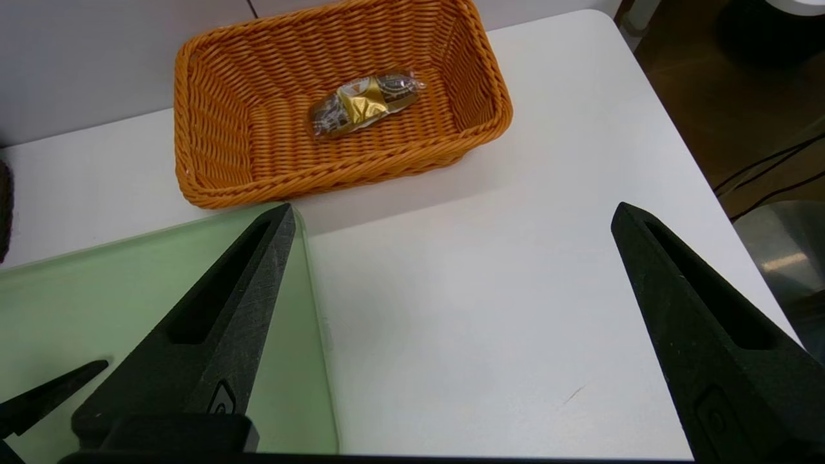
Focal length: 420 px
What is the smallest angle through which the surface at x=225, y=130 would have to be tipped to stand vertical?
19 deg
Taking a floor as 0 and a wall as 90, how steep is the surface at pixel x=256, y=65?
78 deg
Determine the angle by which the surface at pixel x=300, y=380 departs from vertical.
89 deg
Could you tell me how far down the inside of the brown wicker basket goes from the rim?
8 cm
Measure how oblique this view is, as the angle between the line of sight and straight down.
23 deg
